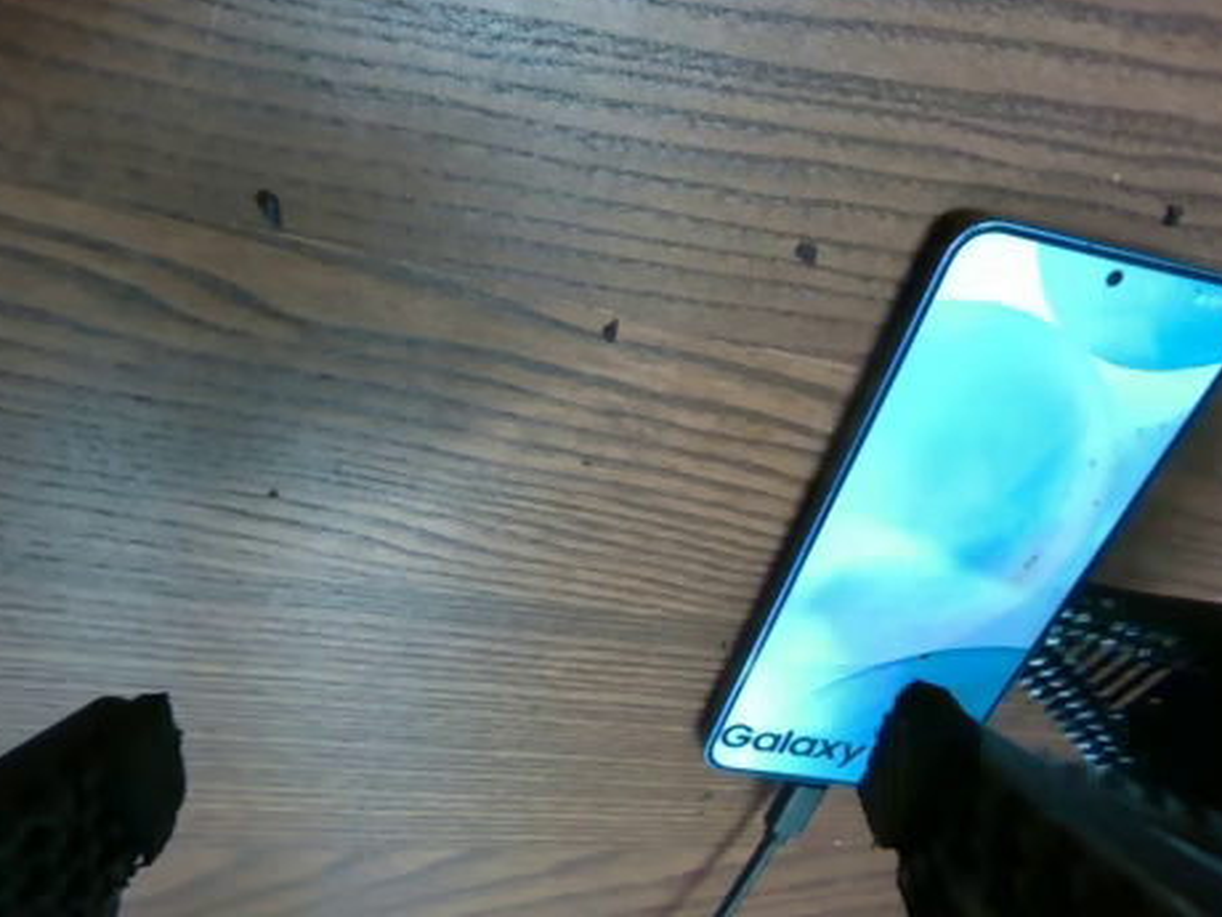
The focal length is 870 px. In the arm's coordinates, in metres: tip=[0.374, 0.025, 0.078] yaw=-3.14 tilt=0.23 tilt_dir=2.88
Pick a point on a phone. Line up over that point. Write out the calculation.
Phone: at (1061, 346)
Where the gripper would land: (390, 397)
Offset right in the picture: about 0.148 m
Offset up in the picture: about 0.003 m
Picture right, in the arm's axes = (cos(yaw), sin(yaw)) = (cos(-3.14), sin(-3.14)) = (-1.000, -0.002)
Picture up, in the arm's axes = (-sin(yaw), cos(yaw)) = (0.002, -1.000)
Move = offset right * picture right + offset up * picture up = 0.148 * (-1.000, -0.002) + 0.003 * (0.002, -1.000) = (-0.148, -0.003) m
Goal = tip + move = (0.374, 0.025) + (-0.148, -0.003) = (0.226, 0.022) m
Distance to move = sqrt((-0.148)^2 + (-0.003)^2) = 0.148 m
Already lined up (within 0.02 m)? 0.148 >= 0.02, so no
